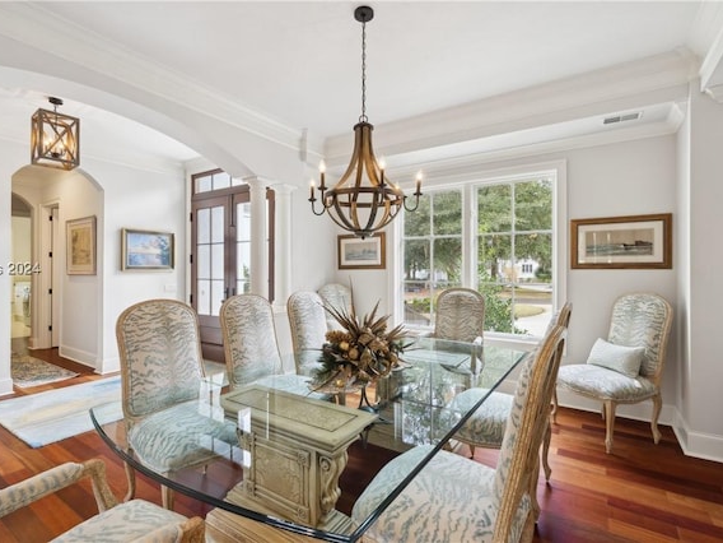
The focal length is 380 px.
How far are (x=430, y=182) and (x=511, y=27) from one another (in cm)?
203

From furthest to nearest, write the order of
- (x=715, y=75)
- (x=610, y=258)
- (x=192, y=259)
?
(x=192, y=259), (x=610, y=258), (x=715, y=75)

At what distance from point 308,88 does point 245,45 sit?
697mm

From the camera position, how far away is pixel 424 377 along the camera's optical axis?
91.6 inches

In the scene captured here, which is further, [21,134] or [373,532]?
[21,134]

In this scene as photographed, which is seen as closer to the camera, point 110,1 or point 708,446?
point 110,1

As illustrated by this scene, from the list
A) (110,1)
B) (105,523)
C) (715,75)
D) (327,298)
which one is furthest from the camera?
(327,298)

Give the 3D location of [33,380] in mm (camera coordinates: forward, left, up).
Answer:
(4185, 3731, -1239)

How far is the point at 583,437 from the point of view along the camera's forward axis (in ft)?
9.78

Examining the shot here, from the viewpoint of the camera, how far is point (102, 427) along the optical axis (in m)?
1.56

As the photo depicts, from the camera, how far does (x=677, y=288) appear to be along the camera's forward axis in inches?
125

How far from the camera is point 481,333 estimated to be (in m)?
3.38

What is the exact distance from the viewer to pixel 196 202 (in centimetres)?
537

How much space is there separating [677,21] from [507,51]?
0.94 metres

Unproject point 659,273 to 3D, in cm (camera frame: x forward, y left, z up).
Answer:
(326, -249, -2)

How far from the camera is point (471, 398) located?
1.98m

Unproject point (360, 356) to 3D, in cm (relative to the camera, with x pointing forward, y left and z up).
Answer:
(200, 1, -45)

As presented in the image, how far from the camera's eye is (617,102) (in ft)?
9.61

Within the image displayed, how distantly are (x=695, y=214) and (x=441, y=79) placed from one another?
2.02 m

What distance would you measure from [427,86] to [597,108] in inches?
51.9

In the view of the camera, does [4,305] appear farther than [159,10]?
Yes

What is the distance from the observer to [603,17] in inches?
89.2

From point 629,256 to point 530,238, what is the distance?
0.83 m
